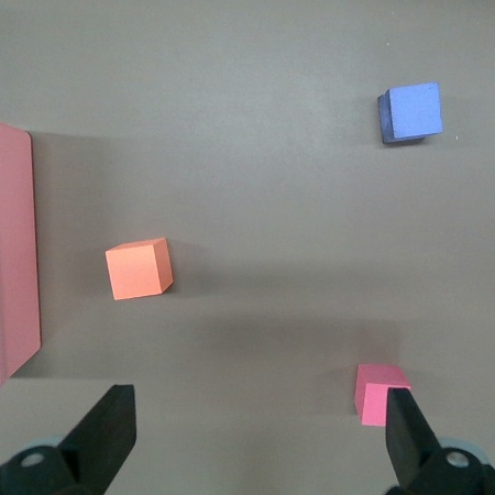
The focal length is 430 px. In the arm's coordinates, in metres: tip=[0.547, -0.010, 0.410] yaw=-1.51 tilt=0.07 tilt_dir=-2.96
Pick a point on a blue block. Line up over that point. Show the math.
Blue block: pixel (409, 109)
Going straight down, the gripper lands at: (279, 233)
Gap right in the picture ≈ 0.158 m
Gap up in the picture ≈ 0.153 m
Picture right, in the arm's axes = (cos(yaw), sin(yaw)) = (cos(-1.51), sin(-1.51)) = (0.061, -0.998)
Picture up, in the arm's axes = (-sin(yaw), cos(yaw)) = (0.998, 0.061)
Move = gap right × picture right + gap up × picture up = 0.158 × (0.061, -0.998) + 0.153 × (0.998, 0.061) = (0.162, -0.148) m
New position = tip + move = (0.547, -0.010) + (0.162, -0.148) = (0.709, -0.158) m
Length of the move = √(0.162² + (-0.148)²) = 0.219 m
Lined up before the move (within 0.02 m)? 0.219 ≥ 0.02, so no
